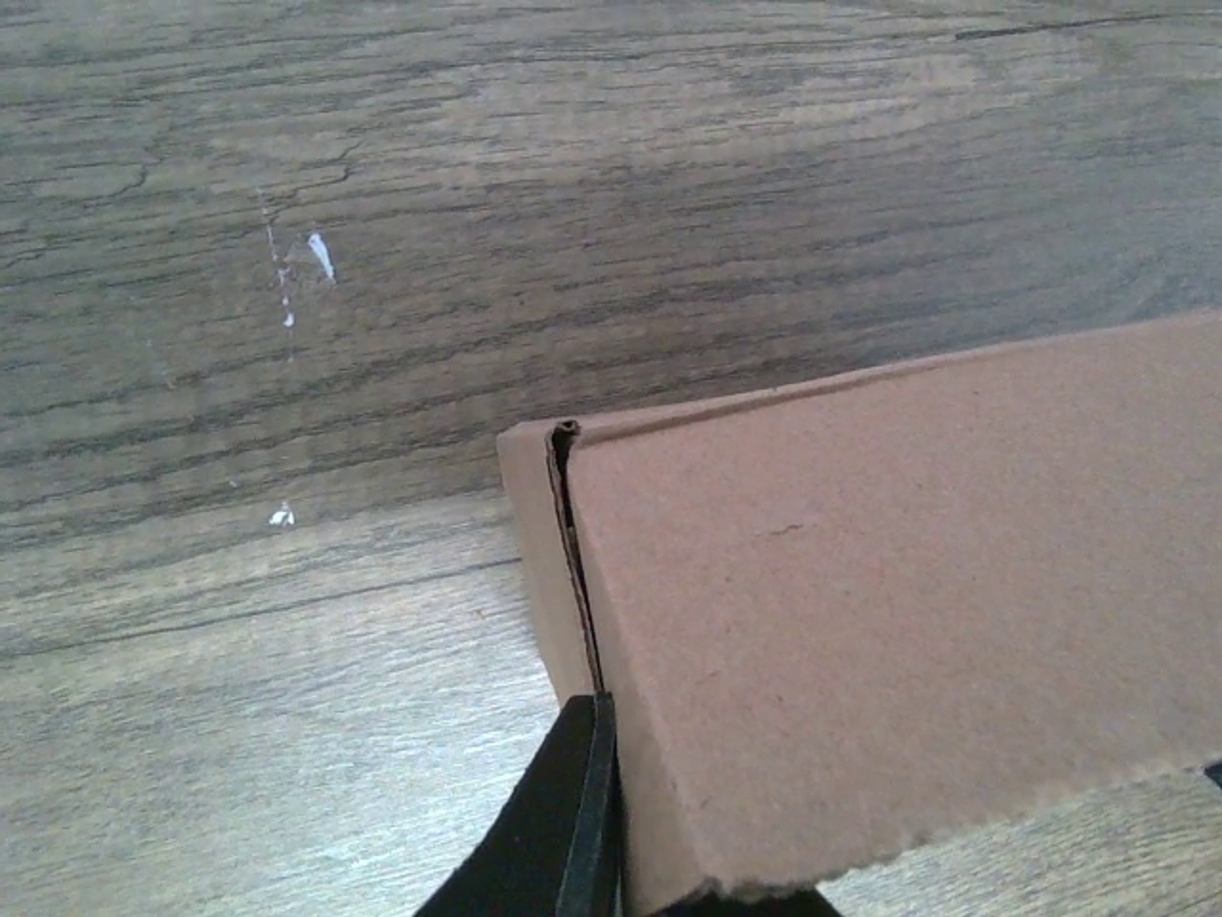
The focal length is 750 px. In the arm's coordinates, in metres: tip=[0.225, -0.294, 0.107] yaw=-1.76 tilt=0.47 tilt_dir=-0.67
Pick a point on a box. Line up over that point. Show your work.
Box: pixel (888, 610)
Going straight down, the gripper lands at: (535, 596)
Error right in the picture ≈ 0.019 m
Error up in the picture ≈ 0.021 m
Picture right, in the arm's axes = (cos(yaw), sin(yaw)) = (cos(-1.76), sin(-1.76)) = (-0.188, -0.982)
Picture up, in the arm's axes = (-sin(yaw), cos(yaw)) = (0.982, -0.188)
Move = error right * picture right + error up * picture up = 0.019 * (-0.188, -0.982) + 0.021 * (0.982, -0.188) = (0.017, -0.023) m
Goal = tip + move = (0.225, -0.294) + (0.017, -0.023) = (0.242, -0.317) m
Length of the move = sqrt(0.017^2 + (-0.023)^2) = 0.029 m
Lined up before the move (within 0.02 m)? 0.029 >= 0.02, so no
